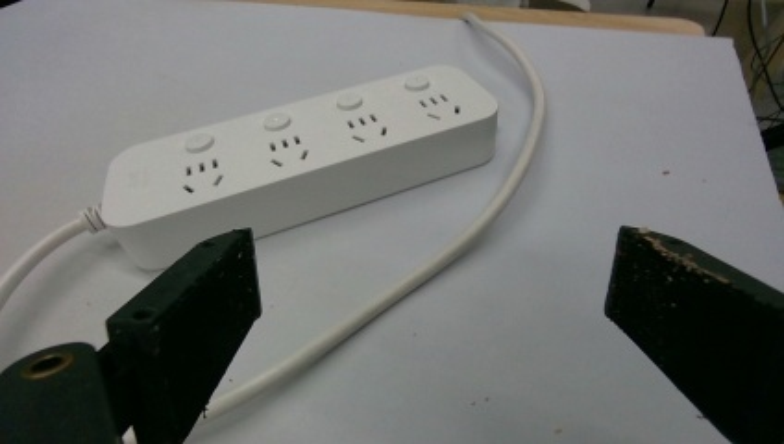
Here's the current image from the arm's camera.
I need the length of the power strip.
About 20.2 centimeters.

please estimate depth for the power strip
Somewhere near 19.2 centimeters.

